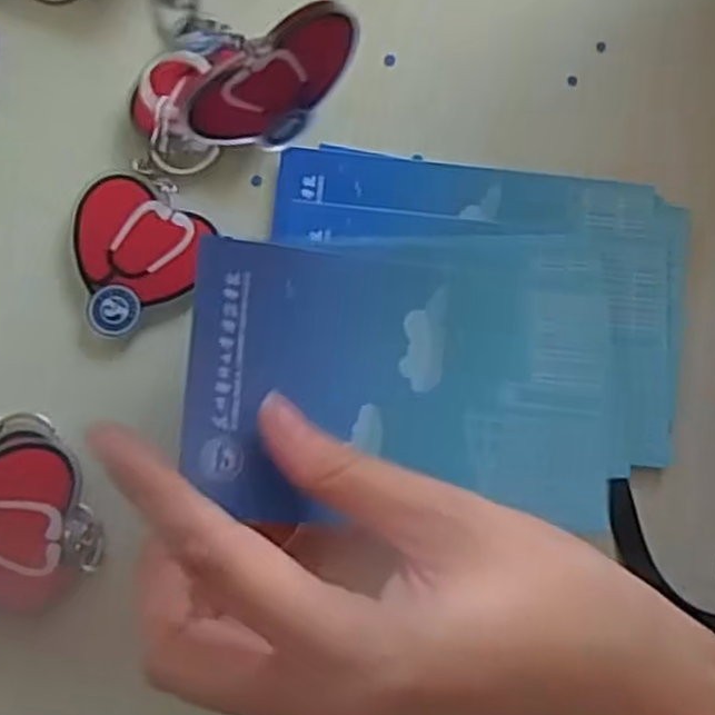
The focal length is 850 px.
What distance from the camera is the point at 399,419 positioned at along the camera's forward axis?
25.6 cm

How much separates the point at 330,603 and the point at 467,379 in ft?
0.301

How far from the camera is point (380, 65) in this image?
304 millimetres

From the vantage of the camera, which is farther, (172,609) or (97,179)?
(97,179)

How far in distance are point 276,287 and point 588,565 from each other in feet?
0.372

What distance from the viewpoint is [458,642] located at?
0.641 ft

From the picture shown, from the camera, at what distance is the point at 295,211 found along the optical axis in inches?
11.33

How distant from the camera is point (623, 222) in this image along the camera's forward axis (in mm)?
295

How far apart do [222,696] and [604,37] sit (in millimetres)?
255

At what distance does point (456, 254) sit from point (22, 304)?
0.147 meters

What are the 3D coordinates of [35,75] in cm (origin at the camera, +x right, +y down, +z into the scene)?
(-11.4, -9.9, 28.9)

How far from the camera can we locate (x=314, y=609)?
195 millimetres

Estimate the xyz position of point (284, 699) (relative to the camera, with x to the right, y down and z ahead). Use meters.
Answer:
(-0.017, 0.079, 0.206)

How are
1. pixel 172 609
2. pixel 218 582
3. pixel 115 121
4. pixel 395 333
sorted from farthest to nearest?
pixel 115 121 → pixel 395 333 → pixel 172 609 → pixel 218 582

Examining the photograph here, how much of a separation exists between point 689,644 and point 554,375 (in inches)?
3.45

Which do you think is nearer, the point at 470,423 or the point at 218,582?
the point at 218,582

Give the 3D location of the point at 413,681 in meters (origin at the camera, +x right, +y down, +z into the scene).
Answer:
(0.012, 0.069, 0.191)

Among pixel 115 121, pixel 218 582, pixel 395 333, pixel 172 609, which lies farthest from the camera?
pixel 115 121

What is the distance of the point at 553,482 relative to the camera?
266 mm

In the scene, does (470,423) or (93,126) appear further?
(93,126)

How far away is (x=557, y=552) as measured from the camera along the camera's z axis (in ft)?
0.693

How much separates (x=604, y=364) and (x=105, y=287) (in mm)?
168

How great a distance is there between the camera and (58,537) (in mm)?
264
